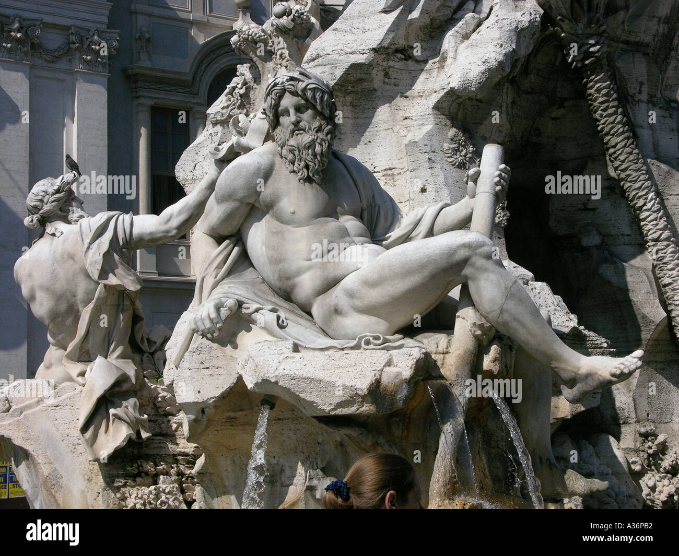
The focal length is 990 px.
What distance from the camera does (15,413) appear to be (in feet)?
24.8

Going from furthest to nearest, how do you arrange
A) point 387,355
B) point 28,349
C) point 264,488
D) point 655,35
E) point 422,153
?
point 28,349
point 655,35
point 422,153
point 264,488
point 387,355

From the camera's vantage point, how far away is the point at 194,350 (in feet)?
19.1

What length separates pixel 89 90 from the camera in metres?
17.5

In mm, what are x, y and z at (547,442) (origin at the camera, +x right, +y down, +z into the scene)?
(1286, 1019, 6145)

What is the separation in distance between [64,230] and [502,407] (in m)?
3.96

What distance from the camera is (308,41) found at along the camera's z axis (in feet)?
27.9

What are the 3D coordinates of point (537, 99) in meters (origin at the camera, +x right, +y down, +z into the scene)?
(1.70, -1.52, 8.52)

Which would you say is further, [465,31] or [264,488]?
[465,31]

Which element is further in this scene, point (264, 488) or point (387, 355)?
point (264, 488)

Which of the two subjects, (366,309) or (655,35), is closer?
(366,309)

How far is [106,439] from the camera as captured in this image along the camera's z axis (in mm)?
7320

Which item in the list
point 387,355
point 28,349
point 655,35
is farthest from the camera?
point 28,349

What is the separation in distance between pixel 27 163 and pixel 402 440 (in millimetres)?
12544

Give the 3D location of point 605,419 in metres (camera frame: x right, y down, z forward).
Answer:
(2.06, 1.10, 7.72)

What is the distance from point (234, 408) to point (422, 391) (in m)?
1.25

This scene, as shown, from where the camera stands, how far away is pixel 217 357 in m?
5.78

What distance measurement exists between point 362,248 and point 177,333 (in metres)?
1.29

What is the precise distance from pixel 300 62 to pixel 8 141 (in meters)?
9.39

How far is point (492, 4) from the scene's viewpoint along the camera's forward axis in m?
7.75

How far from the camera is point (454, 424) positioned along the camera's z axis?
5.34m

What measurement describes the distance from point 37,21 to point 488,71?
1213 cm

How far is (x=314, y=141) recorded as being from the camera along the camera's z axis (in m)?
5.84
